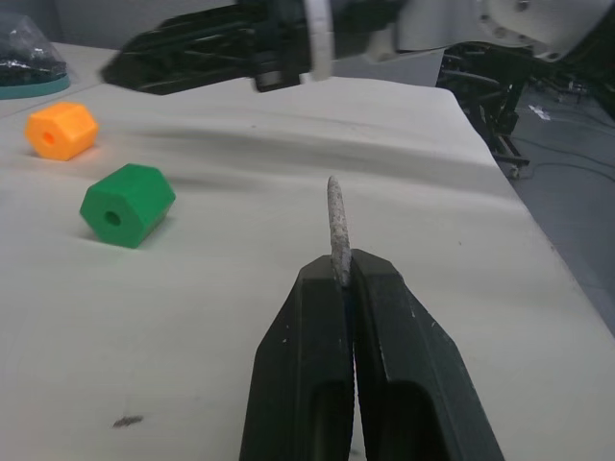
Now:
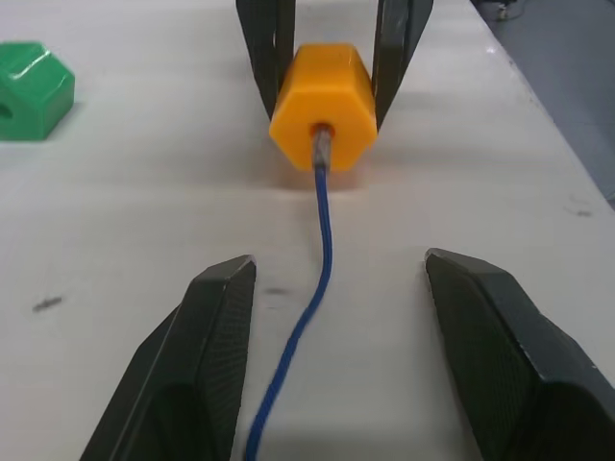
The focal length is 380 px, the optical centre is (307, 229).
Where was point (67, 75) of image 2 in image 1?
[170, 194]
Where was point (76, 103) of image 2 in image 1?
[167, 218]
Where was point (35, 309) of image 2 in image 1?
[115, 426]
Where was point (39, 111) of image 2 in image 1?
[144, 223]
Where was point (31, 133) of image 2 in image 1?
[127, 239]
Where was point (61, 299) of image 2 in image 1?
[141, 419]
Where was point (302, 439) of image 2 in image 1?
out of view
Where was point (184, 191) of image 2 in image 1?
[266, 322]
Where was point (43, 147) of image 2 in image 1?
[138, 252]
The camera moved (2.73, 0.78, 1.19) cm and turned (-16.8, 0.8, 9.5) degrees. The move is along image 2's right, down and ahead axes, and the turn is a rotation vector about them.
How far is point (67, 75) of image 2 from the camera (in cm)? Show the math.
Match in image 1: (170, 194)
Lens distortion: small
With the camera's turn undone = (170, 194) rotated by (16.8, -0.8, -9.5) degrees = (141, 101)
Shift in x = 141 - 67 = 74 px
Pixels from centre = 141 - 307 = -166 px
Depth = (focal length * move right - pixels from centre * move ahead) / shift = (380 * 2.73 - (-166) * 1.19) / 74 = (1037.4 - (-197.54)) / 74 = 1234.94 / 74 = 16.7 cm
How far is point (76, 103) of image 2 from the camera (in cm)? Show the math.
Match in image 1: (167, 218)
Lens distortion: small
With the camera's turn undone = (167, 218) rotated by (16.8, -0.8, -9.5) degrees = (145, 128)
Shift in x = 145 - 76 = 69 px
Pixels from centre = 145 - 307 = -162 px
Depth = (focal length * move right - pixels from centre * move ahead) / shift = (380 * 2.73 - (-162) * 1.19) / 69 = (1037.4 - (-192.78)) / 69 = 1230.18 / 69 = 17.8 cm
